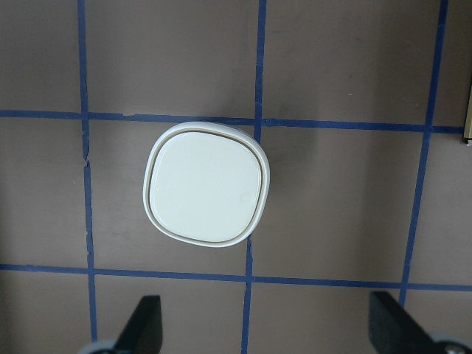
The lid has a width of 12.9 cm.
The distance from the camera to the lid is 35.8 cm.
